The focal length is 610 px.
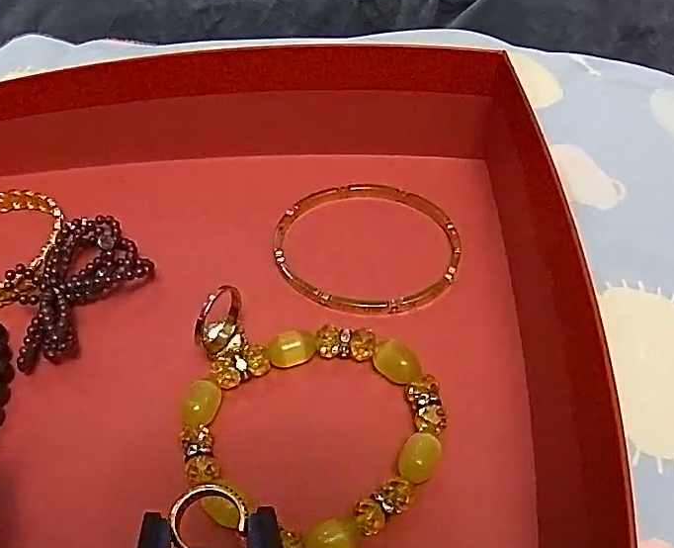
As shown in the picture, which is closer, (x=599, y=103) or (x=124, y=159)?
(x=124, y=159)

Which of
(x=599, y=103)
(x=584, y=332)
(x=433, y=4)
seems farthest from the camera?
(x=433, y=4)

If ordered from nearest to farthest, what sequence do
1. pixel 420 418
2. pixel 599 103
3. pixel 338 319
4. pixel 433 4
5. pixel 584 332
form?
1. pixel 584 332
2. pixel 420 418
3. pixel 338 319
4. pixel 599 103
5. pixel 433 4

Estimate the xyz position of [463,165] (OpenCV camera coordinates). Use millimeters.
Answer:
(49, -42, 229)

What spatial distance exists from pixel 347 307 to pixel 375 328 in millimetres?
11

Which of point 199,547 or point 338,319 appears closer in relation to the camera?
point 199,547

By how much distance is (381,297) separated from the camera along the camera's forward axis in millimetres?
191

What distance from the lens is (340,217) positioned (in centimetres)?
21.3

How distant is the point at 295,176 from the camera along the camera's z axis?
227 mm

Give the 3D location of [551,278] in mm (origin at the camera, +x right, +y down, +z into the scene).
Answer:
(57, -1, 156)

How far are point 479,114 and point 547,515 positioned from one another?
0.456 ft

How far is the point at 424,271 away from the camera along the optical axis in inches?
7.77

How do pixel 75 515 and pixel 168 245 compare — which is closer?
pixel 75 515

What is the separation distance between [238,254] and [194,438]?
6.9cm

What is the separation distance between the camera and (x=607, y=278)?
19.6 centimetres

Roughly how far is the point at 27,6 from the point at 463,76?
661mm

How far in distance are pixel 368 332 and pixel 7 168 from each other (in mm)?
172

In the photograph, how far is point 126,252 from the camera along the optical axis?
20.1cm

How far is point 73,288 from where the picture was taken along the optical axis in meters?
0.187

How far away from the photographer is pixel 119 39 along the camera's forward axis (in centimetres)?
67.5

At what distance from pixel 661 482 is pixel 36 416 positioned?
7.34 inches

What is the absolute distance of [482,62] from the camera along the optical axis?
7.92 inches

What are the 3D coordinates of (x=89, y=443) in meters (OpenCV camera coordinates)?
(-0.070, 0.048, 0.159)
